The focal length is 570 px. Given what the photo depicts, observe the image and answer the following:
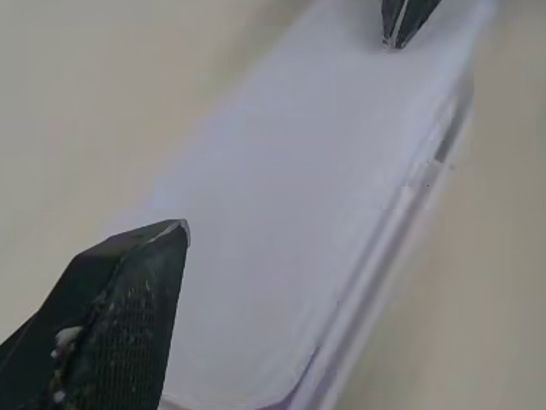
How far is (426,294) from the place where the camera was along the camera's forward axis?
0.21 meters

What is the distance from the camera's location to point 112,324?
0.235 ft

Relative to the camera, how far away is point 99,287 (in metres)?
0.07

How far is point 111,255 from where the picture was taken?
0.08 m

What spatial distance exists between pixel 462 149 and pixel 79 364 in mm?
217

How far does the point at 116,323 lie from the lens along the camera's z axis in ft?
0.24

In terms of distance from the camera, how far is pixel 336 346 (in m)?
0.19

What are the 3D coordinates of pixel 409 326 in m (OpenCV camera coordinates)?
(0.050, 0.045, 0.205)

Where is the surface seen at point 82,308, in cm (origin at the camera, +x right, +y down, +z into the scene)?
(-2.2, 1.2, 6.9)

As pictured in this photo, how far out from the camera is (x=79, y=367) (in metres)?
0.07

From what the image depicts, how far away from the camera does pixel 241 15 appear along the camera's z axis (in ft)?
0.93

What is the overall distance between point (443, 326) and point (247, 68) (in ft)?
0.46

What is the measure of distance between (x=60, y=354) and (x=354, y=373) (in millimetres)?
146

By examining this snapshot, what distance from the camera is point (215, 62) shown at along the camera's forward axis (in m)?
0.26

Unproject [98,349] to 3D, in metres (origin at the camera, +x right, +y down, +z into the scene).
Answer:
(-0.020, 0.017, 0.068)
